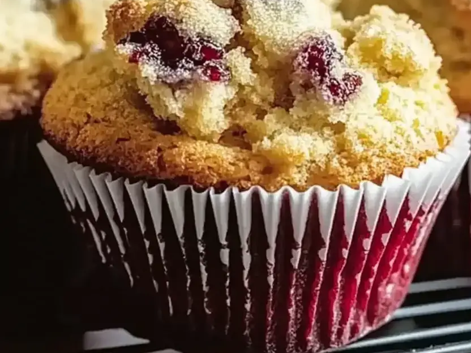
The z-distance from the camera to the paper muffin liner at (263, 255) is 259 millimeters.
The camera is separated from the muffin at (253, 158) by 254 millimeters.
Straight-line distance, the muffin at (253, 158) to the paper muffin liner at (263, 255): 17 millimeters.
The segment joining the berry piece at (174, 53) and the surface at (237, 214) has a length of 28 millimeters.
Of the surface at (29, 193) and the berry piece at (174, 53), the lower depth value goes to the berry piece at (174, 53).
